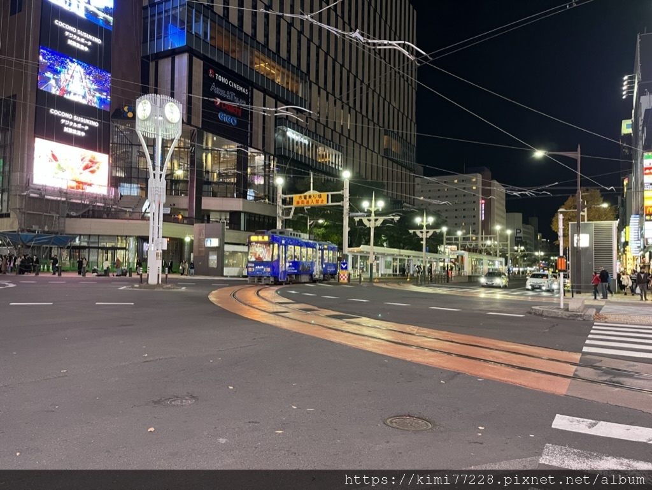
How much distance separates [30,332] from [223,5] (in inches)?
2096

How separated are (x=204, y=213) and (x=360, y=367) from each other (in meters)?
55.8

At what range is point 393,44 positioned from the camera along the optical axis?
16844mm

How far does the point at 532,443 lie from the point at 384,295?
20784mm

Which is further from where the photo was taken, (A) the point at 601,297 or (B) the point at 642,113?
(B) the point at 642,113

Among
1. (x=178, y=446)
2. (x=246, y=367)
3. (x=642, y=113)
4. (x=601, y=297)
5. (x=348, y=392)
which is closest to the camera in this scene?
(x=178, y=446)

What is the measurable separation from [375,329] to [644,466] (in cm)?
835

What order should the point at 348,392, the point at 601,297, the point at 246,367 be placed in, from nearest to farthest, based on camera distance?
the point at 348,392
the point at 246,367
the point at 601,297

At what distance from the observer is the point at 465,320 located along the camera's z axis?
14656mm

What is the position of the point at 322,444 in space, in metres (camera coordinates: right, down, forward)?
(-0.03, 1.95, 4.39)

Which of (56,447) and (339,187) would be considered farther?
(339,187)

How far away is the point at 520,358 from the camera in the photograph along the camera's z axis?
888cm

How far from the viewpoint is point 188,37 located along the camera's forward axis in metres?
53.9

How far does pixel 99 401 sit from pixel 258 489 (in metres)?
3.10

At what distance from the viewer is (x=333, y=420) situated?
5.06m

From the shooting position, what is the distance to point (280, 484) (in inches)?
142

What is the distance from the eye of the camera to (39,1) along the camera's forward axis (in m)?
48.1

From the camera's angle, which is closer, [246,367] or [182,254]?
[246,367]

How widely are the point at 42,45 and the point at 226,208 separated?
26.7 m

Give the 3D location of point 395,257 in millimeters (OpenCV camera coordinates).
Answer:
(8998, 1561, 58062)

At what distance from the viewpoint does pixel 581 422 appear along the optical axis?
5230 mm

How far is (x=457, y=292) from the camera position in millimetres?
30234

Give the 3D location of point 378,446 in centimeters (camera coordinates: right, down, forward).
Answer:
(51, 196, 436)
